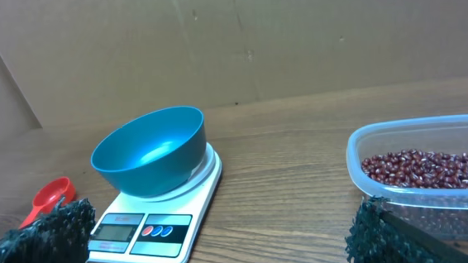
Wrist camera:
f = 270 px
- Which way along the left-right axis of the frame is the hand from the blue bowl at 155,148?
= right
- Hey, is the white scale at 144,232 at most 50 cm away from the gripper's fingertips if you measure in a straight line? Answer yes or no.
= yes
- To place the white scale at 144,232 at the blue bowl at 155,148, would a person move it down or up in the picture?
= up
